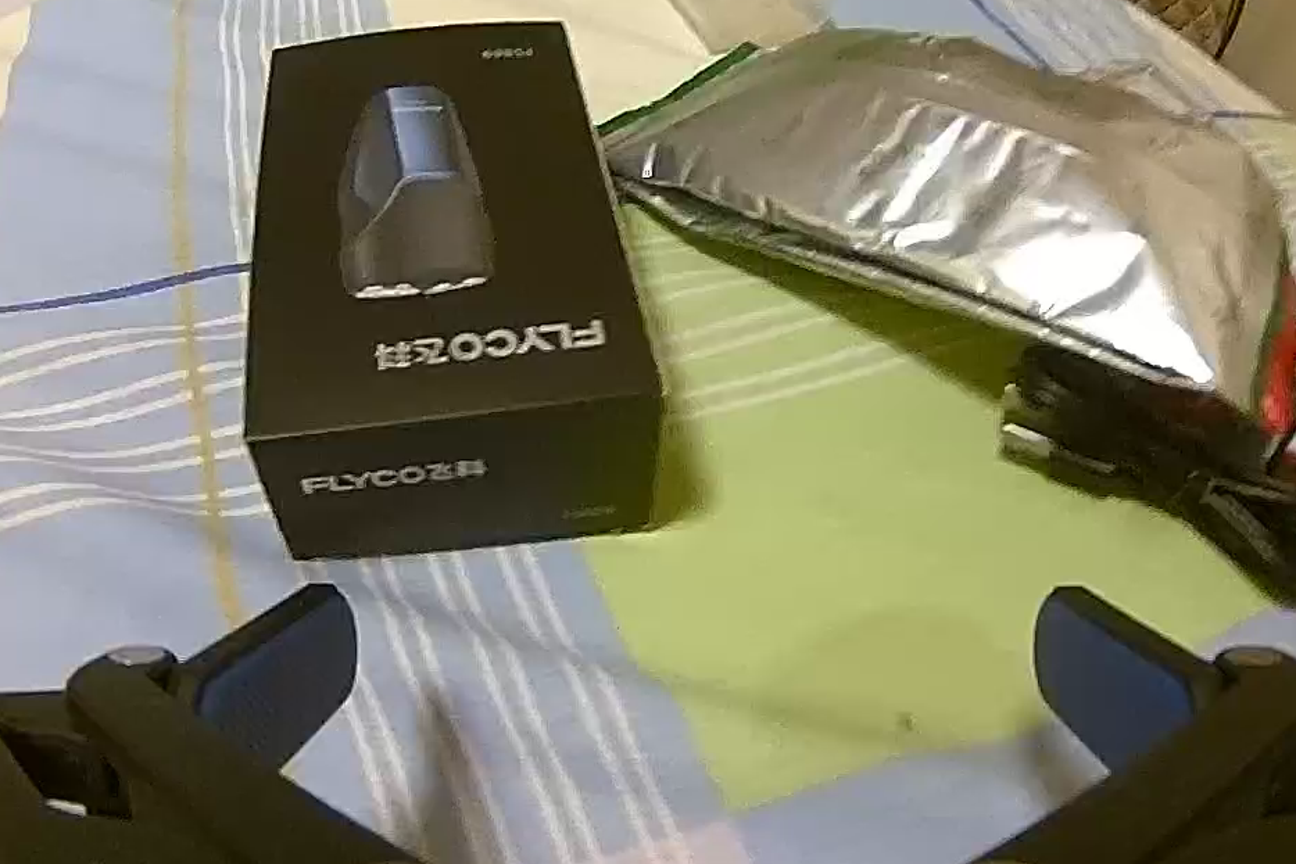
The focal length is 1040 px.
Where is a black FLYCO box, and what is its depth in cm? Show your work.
Location: (451, 300)
Edge pixels: (249, 307), (631, 270)
Size in the image = sqrt((631 - 249)^2 + (307 - 270)^2) = 384 px
Actual size ≈ 7.7 cm
Distance = focal length * actual size / size in the image = 1040 * 7.7 / 384 = 20.9 cm
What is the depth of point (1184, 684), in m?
0.091
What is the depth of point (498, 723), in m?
0.182
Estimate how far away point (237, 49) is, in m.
0.320
